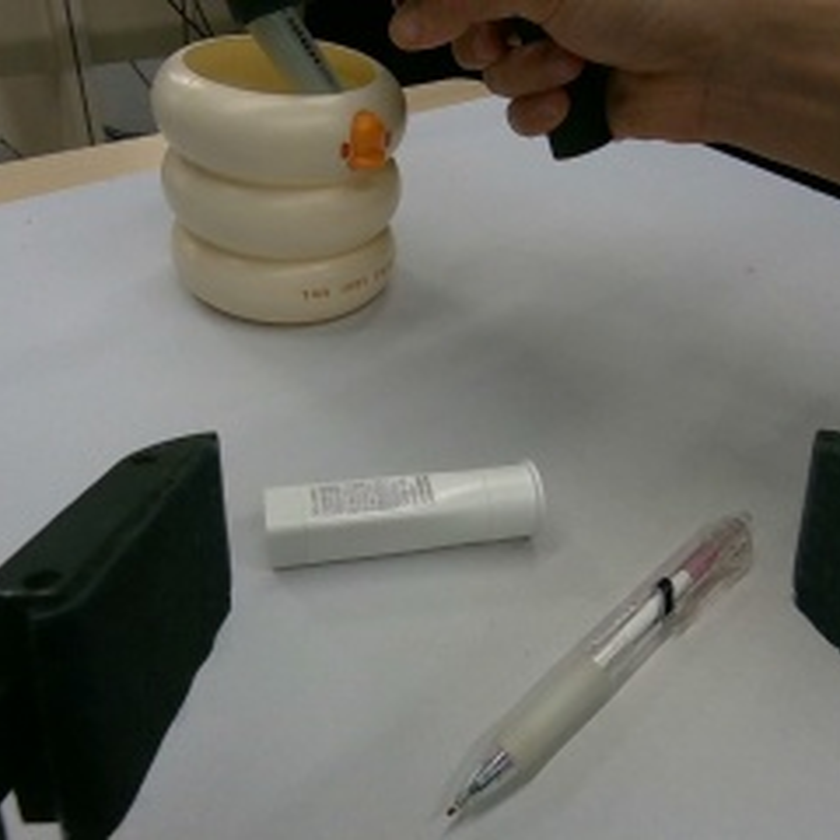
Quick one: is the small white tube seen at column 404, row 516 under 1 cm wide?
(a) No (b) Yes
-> (a)
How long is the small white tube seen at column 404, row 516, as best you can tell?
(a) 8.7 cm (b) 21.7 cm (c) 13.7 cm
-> (a)
